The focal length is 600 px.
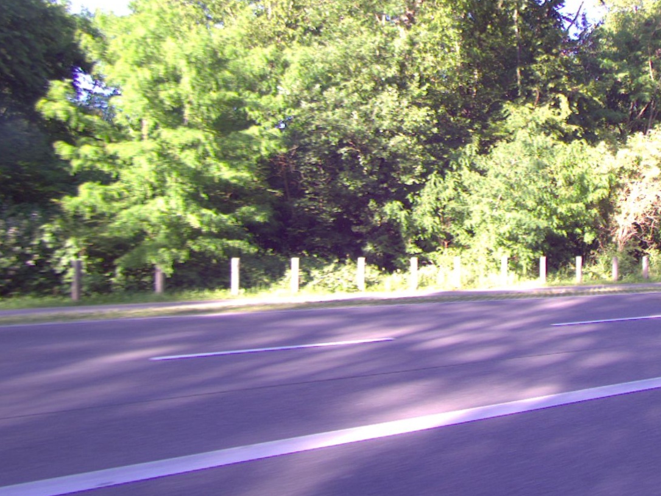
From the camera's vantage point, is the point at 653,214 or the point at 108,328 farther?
the point at 653,214

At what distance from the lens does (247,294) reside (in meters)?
13.7

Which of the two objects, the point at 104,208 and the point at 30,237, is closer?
the point at 30,237

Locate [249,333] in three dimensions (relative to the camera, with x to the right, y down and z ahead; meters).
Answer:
(-1.03, 1.07, 8.05)

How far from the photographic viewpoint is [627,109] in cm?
2839

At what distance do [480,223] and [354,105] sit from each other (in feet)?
17.9

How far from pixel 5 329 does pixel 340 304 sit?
4999mm

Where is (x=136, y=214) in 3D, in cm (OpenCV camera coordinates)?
(-422, -73, 1378)

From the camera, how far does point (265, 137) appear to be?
50.7 feet

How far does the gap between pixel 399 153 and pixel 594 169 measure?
764 cm

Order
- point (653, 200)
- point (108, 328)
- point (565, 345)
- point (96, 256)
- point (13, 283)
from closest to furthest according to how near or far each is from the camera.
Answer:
point (565, 345)
point (108, 328)
point (13, 283)
point (96, 256)
point (653, 200)

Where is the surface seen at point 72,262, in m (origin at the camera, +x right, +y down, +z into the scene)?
(-5.38, 0.28, 13.43)

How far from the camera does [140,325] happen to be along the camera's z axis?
28.4 ft

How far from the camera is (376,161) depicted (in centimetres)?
2023

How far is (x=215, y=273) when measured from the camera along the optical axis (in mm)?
15493

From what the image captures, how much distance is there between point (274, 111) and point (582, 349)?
16.6 metres

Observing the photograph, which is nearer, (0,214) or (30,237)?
(30,237)

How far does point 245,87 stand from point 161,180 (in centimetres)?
748

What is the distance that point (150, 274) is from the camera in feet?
49.2

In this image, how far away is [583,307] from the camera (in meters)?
10.6

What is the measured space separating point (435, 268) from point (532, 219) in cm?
328

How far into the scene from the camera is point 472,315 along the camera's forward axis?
9.68 metres

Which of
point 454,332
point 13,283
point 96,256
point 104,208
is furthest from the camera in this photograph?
point 104,208
